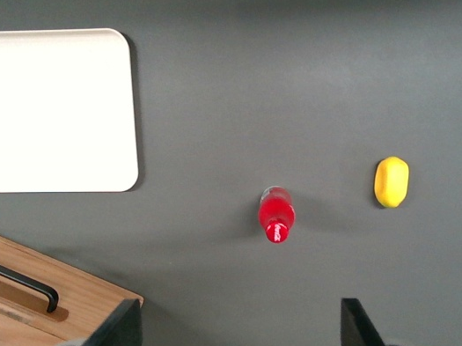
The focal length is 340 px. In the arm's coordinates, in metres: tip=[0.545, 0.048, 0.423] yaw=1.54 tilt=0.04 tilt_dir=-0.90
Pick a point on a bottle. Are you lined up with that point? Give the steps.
Bottle: at (276, 214)
Spot straight below the gripper: (261, 181)
Offset right in the image ≈ 0.023 m
Offset up in the image ≈ -0.028 m
Image right, in the arm's axes = (cos(yaw), sin(yaw)) = (cos(1.54), sin(1.54)) = (0.031, 1.000)
Image up, in the arm's axes = (-sin(yaw), cos(yaw)) = (-1.000, 0.031)
Move = offset right × image right + offset up × image up = 0.023 × (0.031, 1.000) + (-0.028) × (-1.000, 0.031) = (0.029, 0.022) m
Goal = tip + move = (0.545, 0.048) + (0.029, 0.022) = (0.574, 0.070) m
Distance to move = √(0.029² + 0.022²) = 0.036 m
Lined up (within 0.02 m)? 0.036 ≥ 0.02, so no
